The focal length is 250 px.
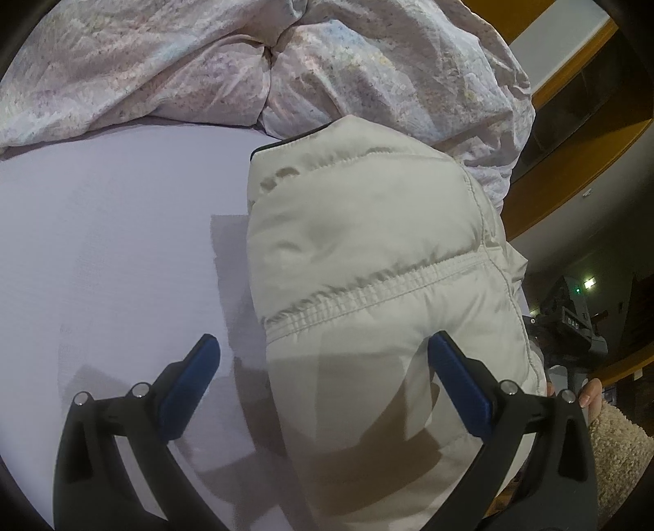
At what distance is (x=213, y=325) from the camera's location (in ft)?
0.443

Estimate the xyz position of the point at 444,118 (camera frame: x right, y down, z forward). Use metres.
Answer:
(0.173, -0.217, 0.292)

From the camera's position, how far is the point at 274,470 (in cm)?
12.5

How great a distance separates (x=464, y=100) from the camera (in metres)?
0.267

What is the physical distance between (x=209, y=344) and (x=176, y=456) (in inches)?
3.68

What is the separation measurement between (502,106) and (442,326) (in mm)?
412

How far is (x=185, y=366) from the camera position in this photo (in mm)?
79

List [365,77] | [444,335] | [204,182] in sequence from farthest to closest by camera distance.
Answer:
[365,77]
[204,182]
[444,335]

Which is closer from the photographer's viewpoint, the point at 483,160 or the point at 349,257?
the point at 349,257

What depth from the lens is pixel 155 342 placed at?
11.1 centimetres

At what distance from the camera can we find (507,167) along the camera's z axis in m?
0.455

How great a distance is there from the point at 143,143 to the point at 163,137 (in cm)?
2.4

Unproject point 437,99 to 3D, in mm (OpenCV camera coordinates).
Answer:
(156, -237, 272)

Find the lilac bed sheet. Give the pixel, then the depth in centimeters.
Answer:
[115,229], 12.3 centimeters

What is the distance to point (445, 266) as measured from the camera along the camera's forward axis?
116 millimetres

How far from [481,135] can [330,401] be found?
1.539 ft

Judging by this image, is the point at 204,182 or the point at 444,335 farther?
the point at 204,182

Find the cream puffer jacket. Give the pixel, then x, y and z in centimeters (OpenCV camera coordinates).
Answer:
[368, 253], at (1.8, -0.6, 10.8)

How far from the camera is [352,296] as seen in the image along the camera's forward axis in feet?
0.346
